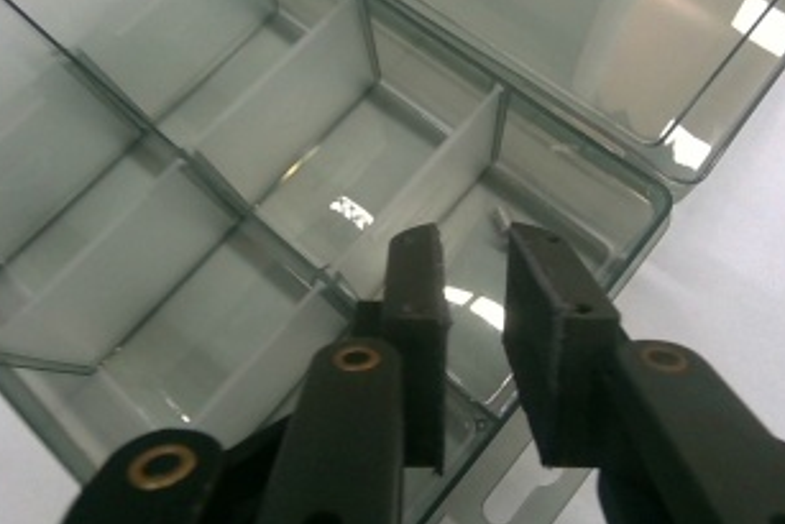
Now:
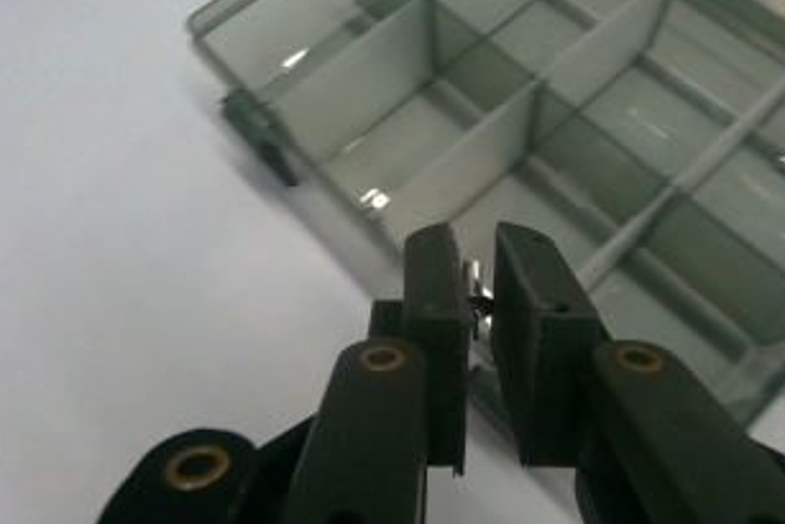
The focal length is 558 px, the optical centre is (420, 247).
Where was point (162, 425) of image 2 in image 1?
out of view
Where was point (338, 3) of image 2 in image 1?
[26, 57]
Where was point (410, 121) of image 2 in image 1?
[117, 191]
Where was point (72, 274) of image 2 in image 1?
out of view
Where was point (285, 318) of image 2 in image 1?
out of view
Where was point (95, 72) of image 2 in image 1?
out of view
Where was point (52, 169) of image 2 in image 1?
out of view
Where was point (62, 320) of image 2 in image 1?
out of view
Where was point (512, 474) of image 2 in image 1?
out of view
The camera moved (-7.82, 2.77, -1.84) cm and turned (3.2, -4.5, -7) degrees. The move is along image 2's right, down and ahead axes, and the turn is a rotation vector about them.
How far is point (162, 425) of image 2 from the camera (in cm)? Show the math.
In image 1: out of view, so can't triangulate
Depth by eye ≈ 17.4 cm
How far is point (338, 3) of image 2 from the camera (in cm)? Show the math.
In image 1: (26, 57)
Lens distortion: small
With the camera's turn undone = (26, 57) rotated by (-3.2, 4.5, 7) degrees = (117, 59)
Parallax in x = 117 − 338 = -221 px
Pixels from centre = 117 − 420 = -303 px
Depth = (focal length × move right − pixels from centre × move ahead) ÷ parallax = (558 × (-7.82) − (-303) × (-1.84)) ÷ (-221) = (-4363.56 − 557.52) ÷ (-221) = -4921.08 ÷ (-221) = 22.3 cm
